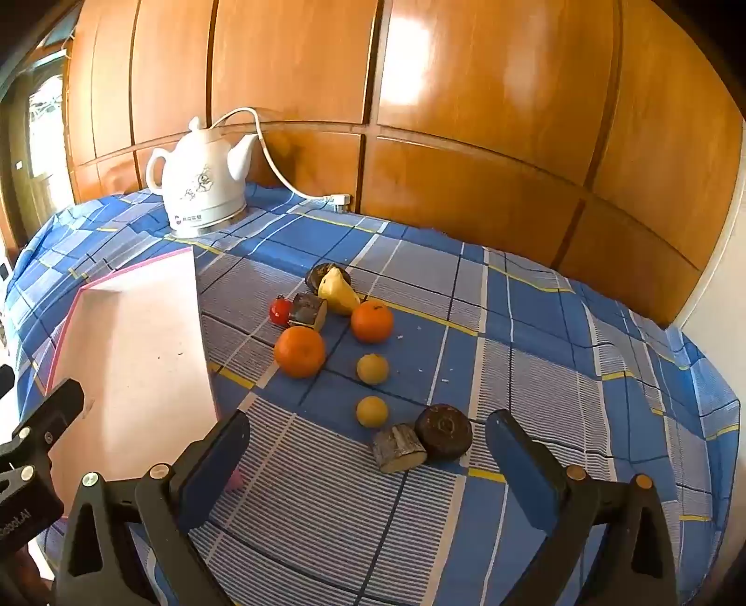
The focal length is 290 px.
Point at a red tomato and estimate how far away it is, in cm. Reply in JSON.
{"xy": [280, 306], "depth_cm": 26.1}
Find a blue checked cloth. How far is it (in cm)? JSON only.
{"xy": [296, 533], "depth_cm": 14.0}
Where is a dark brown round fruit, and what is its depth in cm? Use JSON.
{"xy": [441, 428], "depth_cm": 18.8}
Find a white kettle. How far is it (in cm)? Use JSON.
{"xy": [205, 173], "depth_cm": 33.8}
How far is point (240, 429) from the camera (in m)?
0.094
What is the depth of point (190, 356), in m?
0.222
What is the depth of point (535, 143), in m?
0.324
